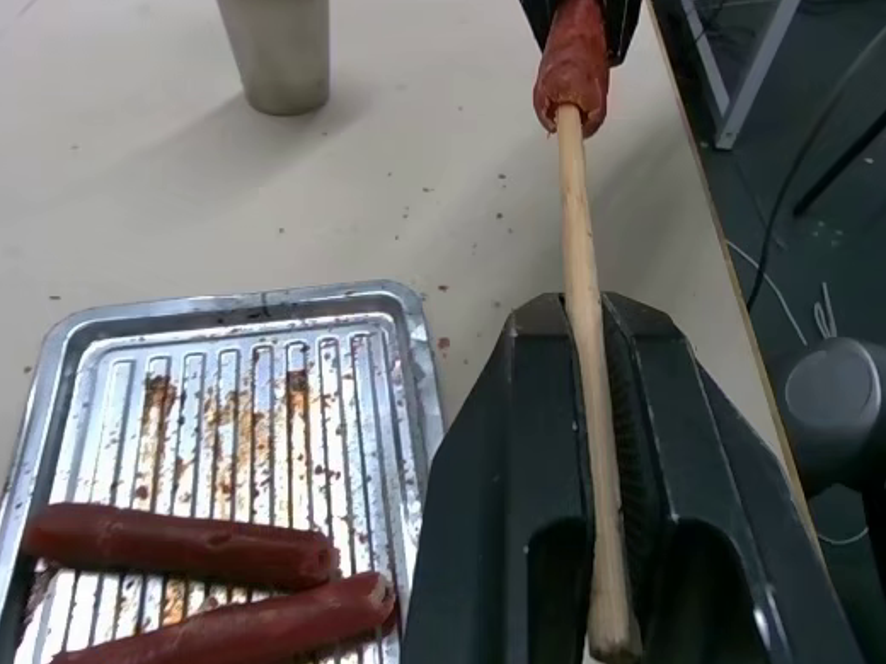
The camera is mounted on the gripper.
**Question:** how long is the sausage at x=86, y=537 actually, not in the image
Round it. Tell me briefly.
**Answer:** 4 inches end to end.

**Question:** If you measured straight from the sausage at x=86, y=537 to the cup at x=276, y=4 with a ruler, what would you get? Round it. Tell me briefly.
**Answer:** 9 inches

